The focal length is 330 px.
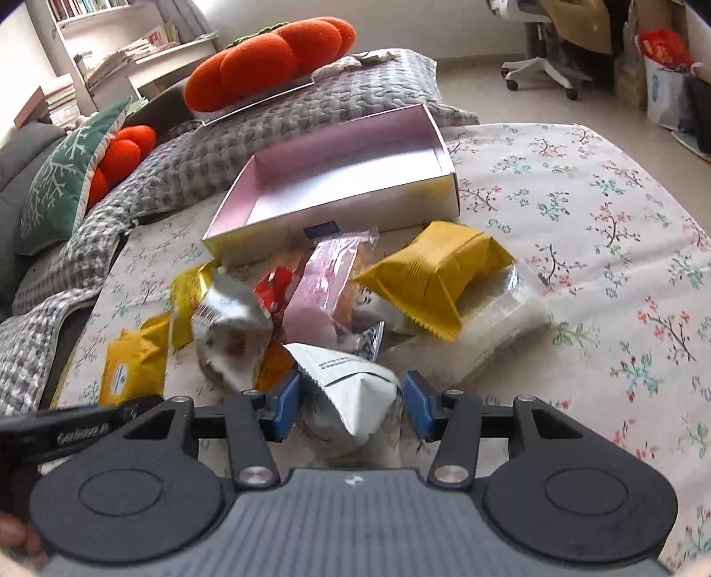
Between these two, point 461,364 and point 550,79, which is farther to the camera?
point 550,79

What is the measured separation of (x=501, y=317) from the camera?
0.177 metres

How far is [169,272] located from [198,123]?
596 mm

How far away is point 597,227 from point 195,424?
1.032 ft

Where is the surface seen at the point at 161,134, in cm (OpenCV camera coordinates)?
(-54.0, -47.2, 73.0)

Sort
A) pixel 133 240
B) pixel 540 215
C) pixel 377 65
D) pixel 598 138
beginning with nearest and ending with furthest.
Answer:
1. pixel 540 215
2. pixel 598 138
3. pixel 133 240
4. pixel 377 65

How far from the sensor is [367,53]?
566mm

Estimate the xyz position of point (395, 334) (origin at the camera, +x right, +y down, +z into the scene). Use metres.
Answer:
(0.029, 0.022, 0.219)

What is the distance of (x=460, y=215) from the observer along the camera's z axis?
280mm

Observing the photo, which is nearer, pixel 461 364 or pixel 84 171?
pixel 461 364

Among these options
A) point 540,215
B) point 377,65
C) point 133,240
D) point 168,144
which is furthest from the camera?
point 168,144

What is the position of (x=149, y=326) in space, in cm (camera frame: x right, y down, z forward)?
(-15.3, 1.9, 21.5)

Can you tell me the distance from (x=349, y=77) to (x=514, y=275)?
514 mm

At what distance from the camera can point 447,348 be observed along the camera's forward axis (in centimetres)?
17.8

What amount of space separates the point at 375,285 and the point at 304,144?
31.3cm

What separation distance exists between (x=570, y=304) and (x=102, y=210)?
718mm

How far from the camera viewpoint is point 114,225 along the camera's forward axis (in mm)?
465

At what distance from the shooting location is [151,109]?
2.239 ft

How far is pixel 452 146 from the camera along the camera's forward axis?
1.205ft

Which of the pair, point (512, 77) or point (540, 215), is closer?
point (540, 215)

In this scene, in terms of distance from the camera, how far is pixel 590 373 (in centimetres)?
16.0

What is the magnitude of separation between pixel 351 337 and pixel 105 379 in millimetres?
183

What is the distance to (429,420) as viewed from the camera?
90mm
